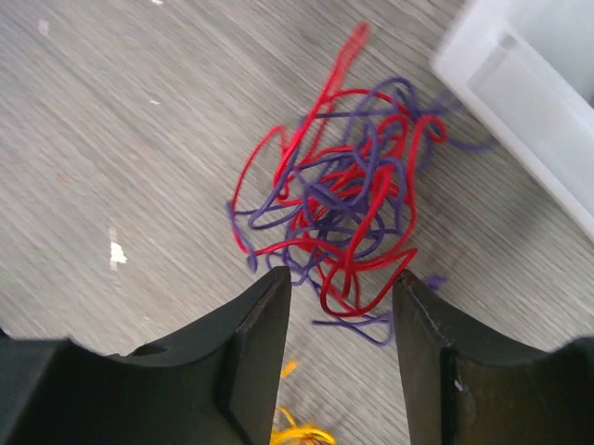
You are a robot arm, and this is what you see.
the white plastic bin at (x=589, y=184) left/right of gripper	Right.
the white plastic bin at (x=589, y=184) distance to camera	11.8 cm.
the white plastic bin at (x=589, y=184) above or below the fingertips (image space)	Above.
